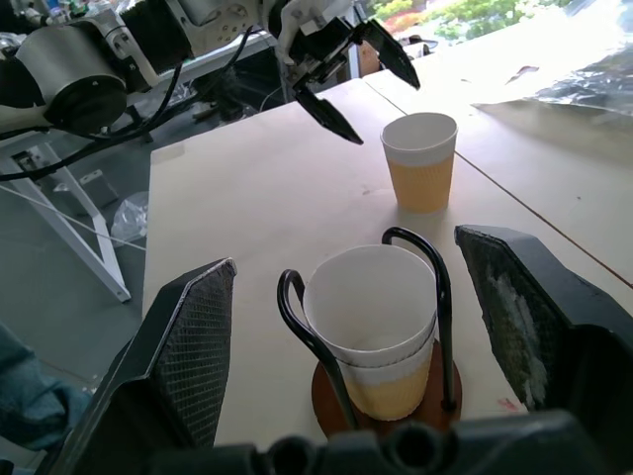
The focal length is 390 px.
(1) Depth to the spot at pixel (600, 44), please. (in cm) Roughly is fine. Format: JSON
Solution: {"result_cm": 48}
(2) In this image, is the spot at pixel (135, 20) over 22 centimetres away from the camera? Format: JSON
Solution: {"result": true}
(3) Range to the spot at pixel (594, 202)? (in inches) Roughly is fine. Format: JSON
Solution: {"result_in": 14}
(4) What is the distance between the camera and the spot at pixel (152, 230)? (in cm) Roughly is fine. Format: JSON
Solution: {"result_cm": 47}
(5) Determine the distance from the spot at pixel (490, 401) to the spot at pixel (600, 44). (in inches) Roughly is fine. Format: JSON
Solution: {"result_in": 19}
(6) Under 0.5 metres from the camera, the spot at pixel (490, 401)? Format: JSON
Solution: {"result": true}
